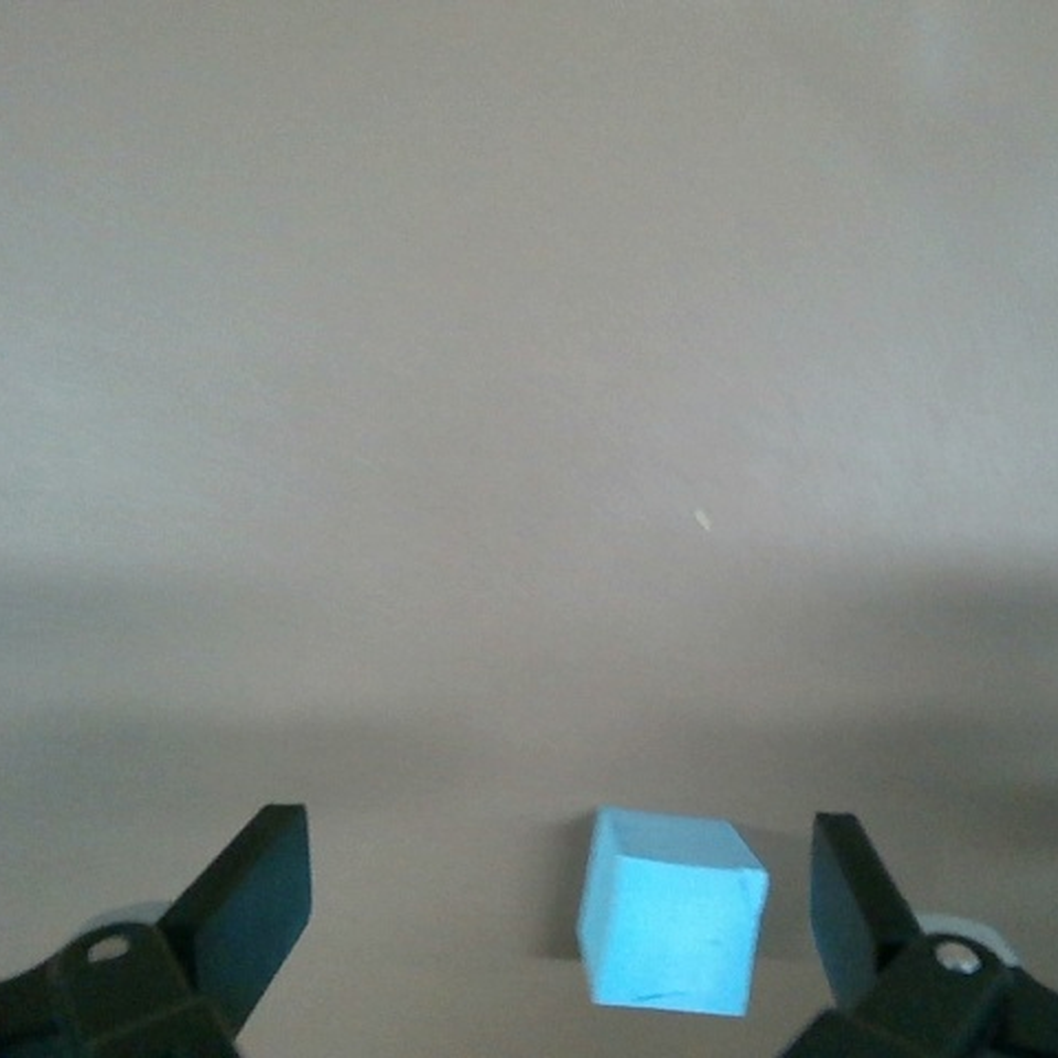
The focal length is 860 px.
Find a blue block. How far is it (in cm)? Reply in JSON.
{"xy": [673, 909], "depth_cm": 32.0}
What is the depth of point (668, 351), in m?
0.37
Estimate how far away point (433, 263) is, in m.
0.36
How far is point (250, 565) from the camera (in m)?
0.36
